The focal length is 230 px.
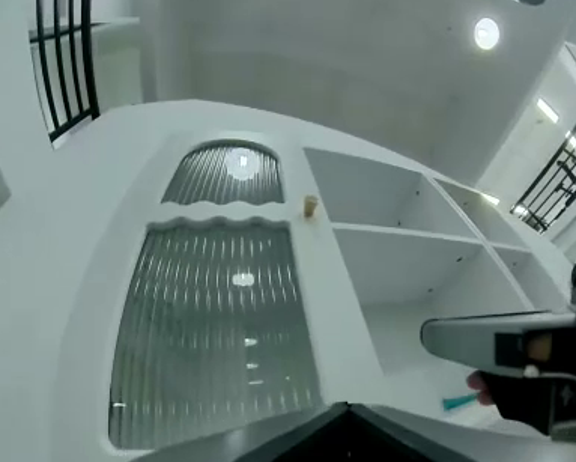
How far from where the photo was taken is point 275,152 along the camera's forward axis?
0.488m

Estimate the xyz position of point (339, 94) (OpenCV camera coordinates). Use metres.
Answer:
(0.865, -2.720, 4.284)

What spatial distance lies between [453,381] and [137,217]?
2.265 feet

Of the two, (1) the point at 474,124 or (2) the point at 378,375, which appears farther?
(1) the point at 474,124

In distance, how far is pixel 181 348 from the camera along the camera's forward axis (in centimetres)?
18.3

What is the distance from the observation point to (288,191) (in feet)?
1.208

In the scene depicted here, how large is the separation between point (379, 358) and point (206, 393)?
396 mm

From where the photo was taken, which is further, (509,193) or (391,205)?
(509,193)

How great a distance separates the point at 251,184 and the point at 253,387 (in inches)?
12.21

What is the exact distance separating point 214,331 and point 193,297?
0.045 meters

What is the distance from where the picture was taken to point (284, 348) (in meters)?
0.189

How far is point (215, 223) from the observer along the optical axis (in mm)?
305

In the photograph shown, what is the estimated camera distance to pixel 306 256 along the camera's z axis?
0.877 ft

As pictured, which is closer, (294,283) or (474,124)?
(294,283)

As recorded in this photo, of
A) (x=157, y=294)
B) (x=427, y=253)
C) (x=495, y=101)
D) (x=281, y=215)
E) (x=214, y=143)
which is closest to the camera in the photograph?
(x=157, y=294)

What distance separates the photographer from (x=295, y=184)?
39.1 centimetres

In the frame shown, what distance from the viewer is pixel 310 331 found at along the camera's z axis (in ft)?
0.646

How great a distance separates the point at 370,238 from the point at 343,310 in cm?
18.2

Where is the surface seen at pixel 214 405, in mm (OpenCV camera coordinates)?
(-67, 132, 148)

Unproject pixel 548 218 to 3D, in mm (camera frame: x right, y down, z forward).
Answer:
(4931, -631, 2748)

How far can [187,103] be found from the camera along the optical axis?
198.0 centimetres

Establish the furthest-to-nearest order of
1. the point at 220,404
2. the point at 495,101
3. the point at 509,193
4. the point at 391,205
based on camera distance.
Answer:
the point at 509,193 > the point at 495,101 > the point at 391,205 > the point at 220,404

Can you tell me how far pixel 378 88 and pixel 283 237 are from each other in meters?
5.082
